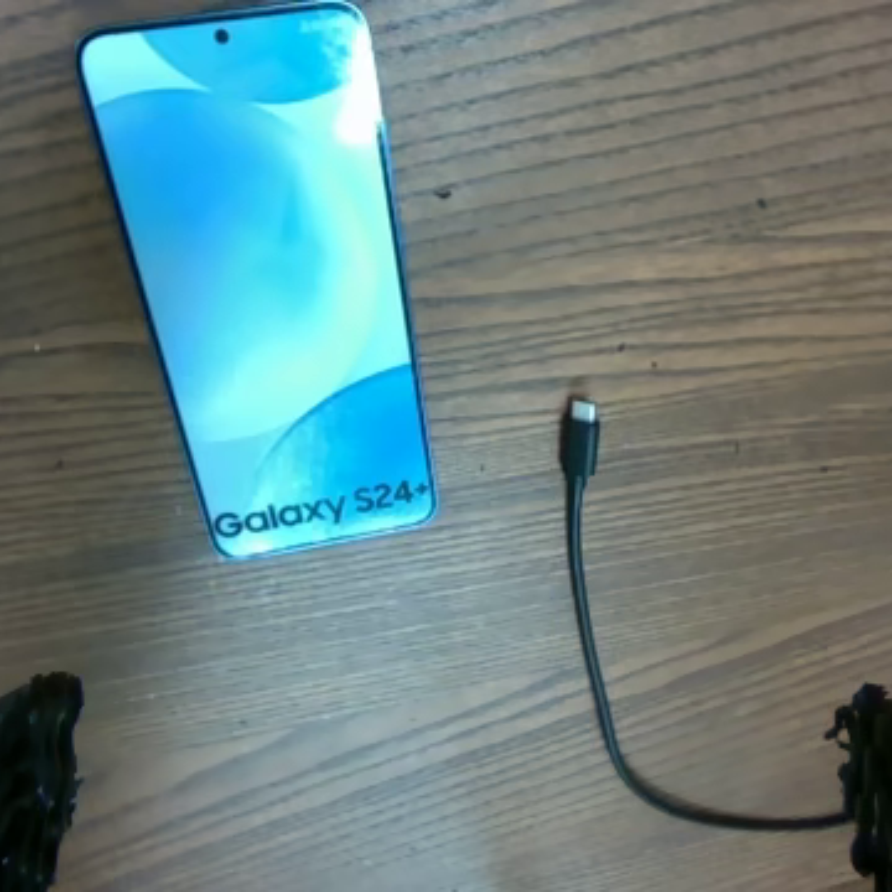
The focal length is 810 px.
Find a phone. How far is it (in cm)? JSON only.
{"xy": [231, 95], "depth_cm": 20.7}
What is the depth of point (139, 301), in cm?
23.2
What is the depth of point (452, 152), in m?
0.234
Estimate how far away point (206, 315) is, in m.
0.230
